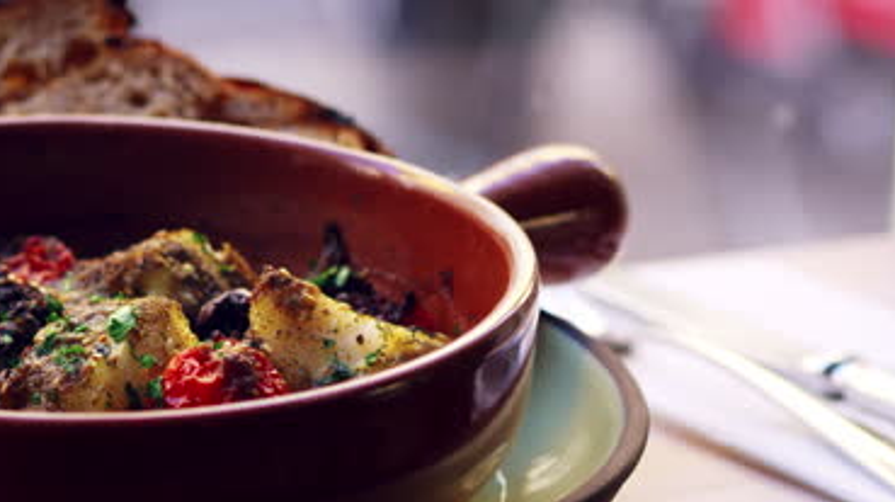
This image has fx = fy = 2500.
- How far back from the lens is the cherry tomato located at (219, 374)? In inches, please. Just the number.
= 19.2
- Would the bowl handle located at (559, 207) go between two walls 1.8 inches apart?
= yes
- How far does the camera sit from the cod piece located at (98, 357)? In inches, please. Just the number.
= 19.2
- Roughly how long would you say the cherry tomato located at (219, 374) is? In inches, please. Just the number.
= 0.9
